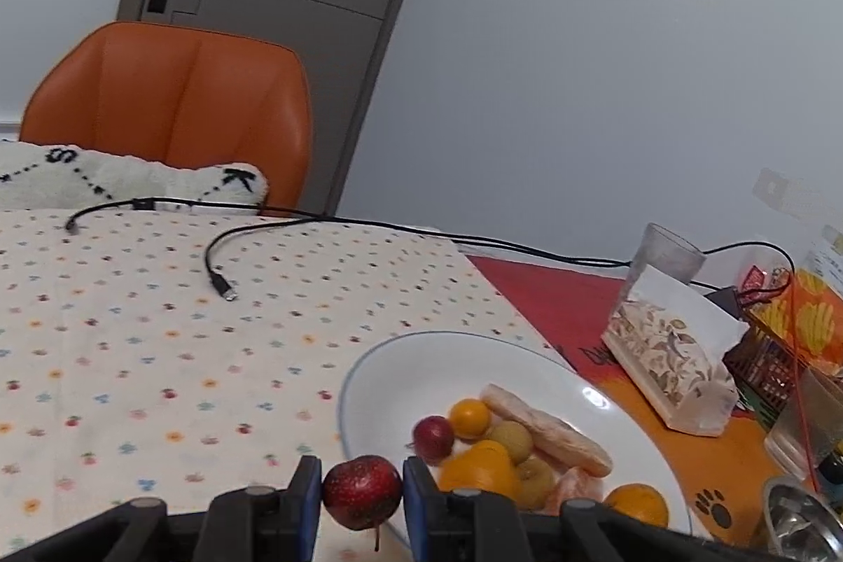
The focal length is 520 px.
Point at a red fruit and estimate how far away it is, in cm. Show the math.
Position in the image: (360, 493)
Edges: (344, 527), (379, 456)
Span in the image = √((379 − 344)² + (527 − 456)²) = 79 px
True span ≈ 2.2 cm
Depth = focal length × true span ÷ span in the image = 520 × 2.2 ÷ 79 = 14.5 cm
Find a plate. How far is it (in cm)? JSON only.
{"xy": [391, 360], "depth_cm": 29.0}
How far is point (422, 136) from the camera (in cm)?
141.5
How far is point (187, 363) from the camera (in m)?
0.287
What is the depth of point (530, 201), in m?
1.084
